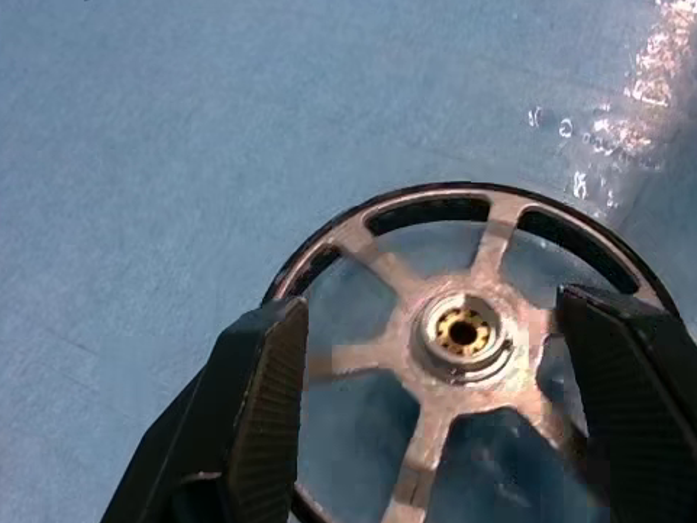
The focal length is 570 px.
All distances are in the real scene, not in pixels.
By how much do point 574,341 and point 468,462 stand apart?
0.035 metres

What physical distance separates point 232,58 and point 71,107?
0.058m

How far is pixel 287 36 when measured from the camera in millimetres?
188

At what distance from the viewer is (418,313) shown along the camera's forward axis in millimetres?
105

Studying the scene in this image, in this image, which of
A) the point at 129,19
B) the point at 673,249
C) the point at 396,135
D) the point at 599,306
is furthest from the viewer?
the point at 129,19

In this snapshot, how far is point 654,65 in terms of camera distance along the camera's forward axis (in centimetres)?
15.6

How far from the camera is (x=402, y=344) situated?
0.104 m

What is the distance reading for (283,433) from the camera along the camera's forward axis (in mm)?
83

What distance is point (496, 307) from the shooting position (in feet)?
0.336

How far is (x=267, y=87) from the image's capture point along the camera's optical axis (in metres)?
0.182

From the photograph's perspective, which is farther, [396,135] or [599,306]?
[396,135]

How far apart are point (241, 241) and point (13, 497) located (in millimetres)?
85

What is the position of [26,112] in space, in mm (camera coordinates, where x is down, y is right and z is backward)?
(-52, -111, -198)

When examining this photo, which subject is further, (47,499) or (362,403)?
(47,499)

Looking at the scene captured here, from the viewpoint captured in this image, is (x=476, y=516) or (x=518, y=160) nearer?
(x=476, y=516)

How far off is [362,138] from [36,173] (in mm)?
107

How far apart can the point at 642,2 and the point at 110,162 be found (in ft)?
0.570

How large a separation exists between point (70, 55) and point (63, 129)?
0.033m

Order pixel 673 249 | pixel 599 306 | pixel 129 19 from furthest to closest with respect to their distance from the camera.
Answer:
pixel 129 19 → pixel 673 249 → pixel 599 306

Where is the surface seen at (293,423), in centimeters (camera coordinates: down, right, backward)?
(2.5, -0.8, -8.9)

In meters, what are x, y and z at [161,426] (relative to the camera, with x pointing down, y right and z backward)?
(0.020, -0.023, -0.072)

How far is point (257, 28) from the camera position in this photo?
0.192 m

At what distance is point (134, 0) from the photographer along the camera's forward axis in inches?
8.24
